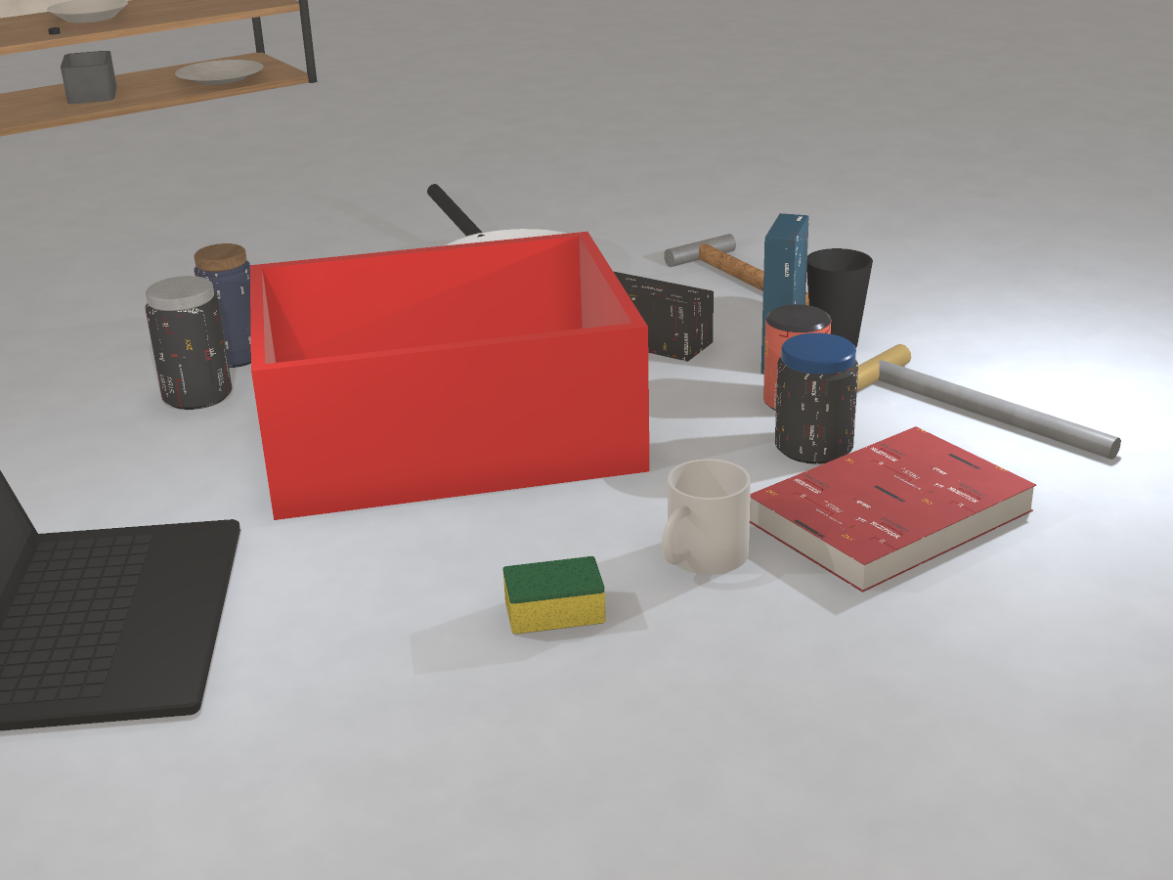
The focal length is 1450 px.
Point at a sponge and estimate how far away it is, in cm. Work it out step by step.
Position in the image: (554, 594)
Edge pixels: (505, 600), (604, 588)
Apparent size = √((604 − 505)² + (600 − 588)²) = 100 px
True size ≈ 8.9 cm
Depth = focal length × true size / apparent size = 1450 × 8.9 / 100 = 129.1 cm
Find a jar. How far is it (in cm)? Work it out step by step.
Position in the image: (816, 398)
Edge pixels: (814, 462), (819, 332)
Apparent size = √((819 − 814)² + (462 − 332)²) = 130 px
True size ≈ 14.0 cm
Depth = focal length × true size / apparent size = 1450 × 14.0 / 130 = 156.2 cm
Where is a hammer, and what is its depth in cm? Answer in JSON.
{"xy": [982, 403], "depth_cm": 164.0}
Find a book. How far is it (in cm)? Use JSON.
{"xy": [890, 506], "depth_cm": 142.4}
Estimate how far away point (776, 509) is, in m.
1.426
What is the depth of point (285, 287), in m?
1.686
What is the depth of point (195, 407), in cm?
172.7
